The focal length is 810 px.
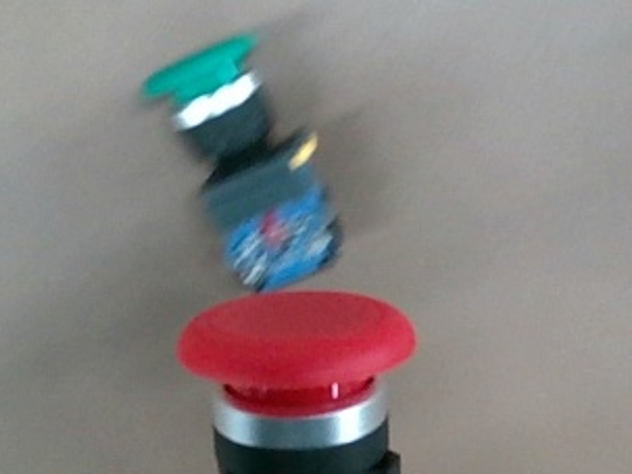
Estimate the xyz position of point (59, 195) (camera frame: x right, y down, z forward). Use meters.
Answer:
(-0.092, -0.015, 0.296)

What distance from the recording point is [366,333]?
0.436 ft

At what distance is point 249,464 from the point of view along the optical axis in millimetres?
133

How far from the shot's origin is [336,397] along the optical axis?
132 mm

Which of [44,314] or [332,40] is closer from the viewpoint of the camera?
[332,40]

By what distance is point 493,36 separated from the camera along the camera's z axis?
273 millimetres

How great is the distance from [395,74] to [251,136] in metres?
0.055

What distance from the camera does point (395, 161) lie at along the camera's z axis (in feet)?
0.941

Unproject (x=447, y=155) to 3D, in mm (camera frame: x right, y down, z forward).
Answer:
(47, -29, 285)

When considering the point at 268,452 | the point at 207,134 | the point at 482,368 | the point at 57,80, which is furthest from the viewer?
the point at 482,368

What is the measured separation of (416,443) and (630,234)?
11.6cm

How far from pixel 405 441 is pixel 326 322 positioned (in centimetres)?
19.5

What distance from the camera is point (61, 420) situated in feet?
1.054

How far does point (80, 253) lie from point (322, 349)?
0.194 metres

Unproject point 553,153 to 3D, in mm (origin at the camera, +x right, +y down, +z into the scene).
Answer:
(84, -30, 283)

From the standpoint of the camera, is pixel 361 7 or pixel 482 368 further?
pixel 482 368

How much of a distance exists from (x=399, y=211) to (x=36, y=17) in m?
0.140

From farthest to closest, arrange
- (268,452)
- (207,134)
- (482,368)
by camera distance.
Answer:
(482,368) > (207,134) > (268,452)

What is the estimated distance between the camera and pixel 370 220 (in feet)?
0.962

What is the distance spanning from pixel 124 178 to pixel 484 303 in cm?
13.9

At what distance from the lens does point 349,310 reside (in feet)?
0.469

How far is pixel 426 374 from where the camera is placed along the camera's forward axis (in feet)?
1.013
